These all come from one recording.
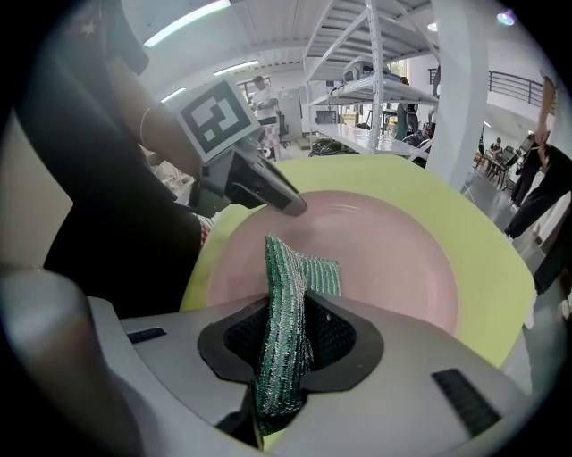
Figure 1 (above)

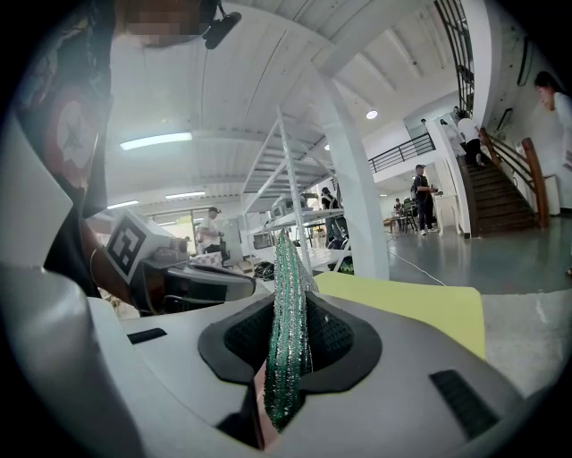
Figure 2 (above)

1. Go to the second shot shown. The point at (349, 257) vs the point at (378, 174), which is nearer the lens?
the point at (349, 257)
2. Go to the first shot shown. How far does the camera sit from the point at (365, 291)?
about 13.1 centimeters
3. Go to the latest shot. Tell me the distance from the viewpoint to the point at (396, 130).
about 389.2 centimeters
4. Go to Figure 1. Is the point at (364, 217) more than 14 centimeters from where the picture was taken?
yes
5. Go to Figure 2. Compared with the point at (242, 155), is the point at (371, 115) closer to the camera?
no
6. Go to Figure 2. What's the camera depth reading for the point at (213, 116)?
about 159.1 centimeters
